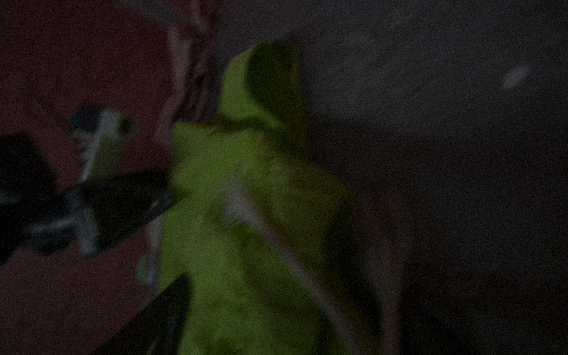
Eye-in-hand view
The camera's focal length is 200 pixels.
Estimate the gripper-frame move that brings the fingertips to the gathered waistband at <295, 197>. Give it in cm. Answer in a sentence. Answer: I'd say 0.8 cm right, 3.8 cm up and 1.4 cm forward.
